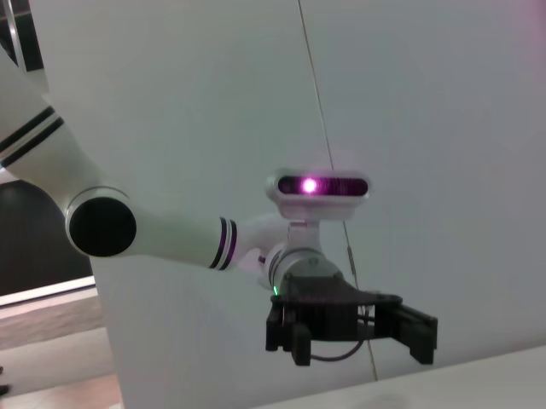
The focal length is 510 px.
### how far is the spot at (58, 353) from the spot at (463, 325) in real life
approximately 10.8 feet

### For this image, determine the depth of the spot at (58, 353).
approximately 11.3 feet

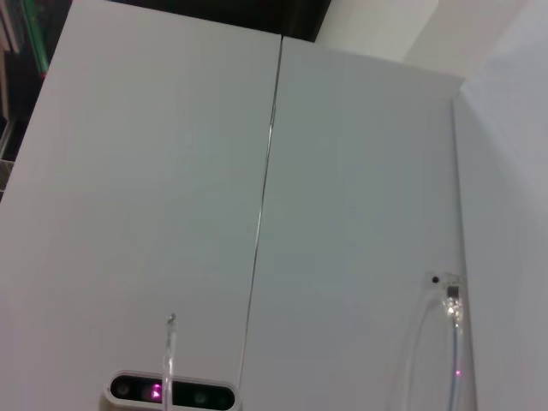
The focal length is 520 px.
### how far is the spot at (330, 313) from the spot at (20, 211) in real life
approximately 1.6 feet

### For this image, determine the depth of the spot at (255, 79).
approximately 3.0 feet

